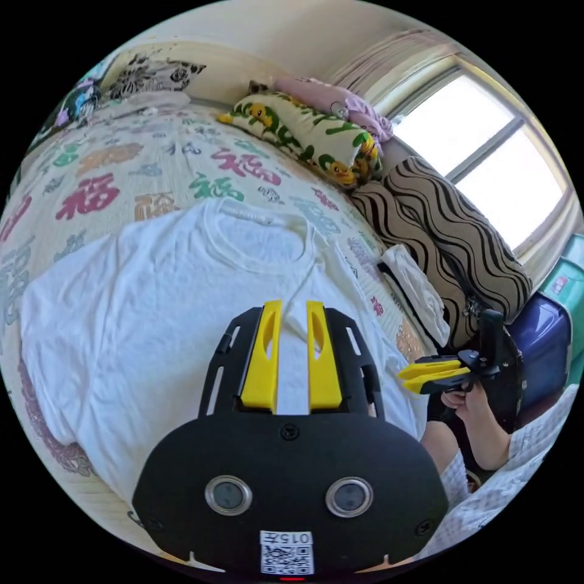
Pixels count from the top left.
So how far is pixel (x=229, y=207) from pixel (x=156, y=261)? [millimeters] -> approx 149 millimeters
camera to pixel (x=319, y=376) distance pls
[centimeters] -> Pixel (x=319, y=376) sits about 7.0 centimeters away.
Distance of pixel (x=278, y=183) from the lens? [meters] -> I'd say 0.402 meters.
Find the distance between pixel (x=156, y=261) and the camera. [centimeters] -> I'd say 15.2 centimeters.
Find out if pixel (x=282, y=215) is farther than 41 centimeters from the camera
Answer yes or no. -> No.
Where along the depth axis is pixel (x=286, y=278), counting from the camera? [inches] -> It's roughly 9.6 inches from the lens.
